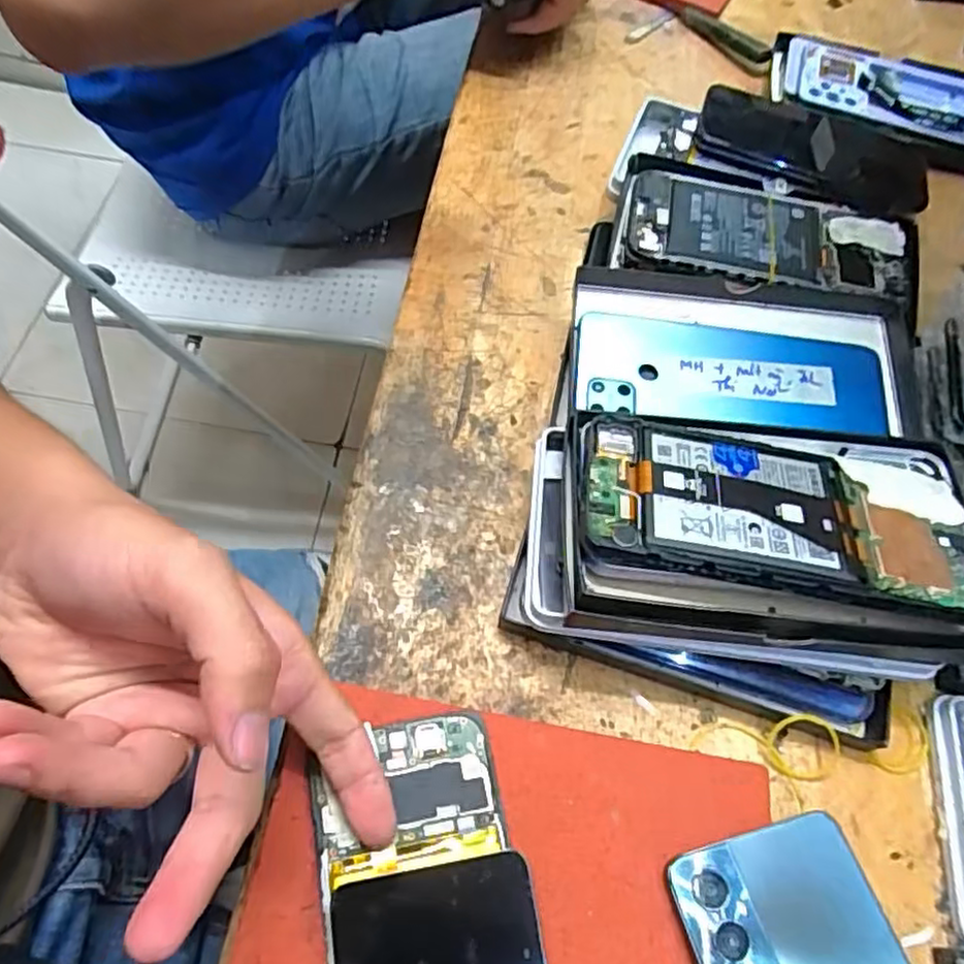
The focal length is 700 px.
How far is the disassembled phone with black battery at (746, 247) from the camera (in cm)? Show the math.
Endpoints: (618, 214), (917, 256)
Physical size ≈ 17.8 cm
Size in pixels = √((917 − 618)² + (256 − 214)²) = 302 px
Depth = focal length × physical size / size in pixels = 700 × 17.8 / 302 = 41.3 cm
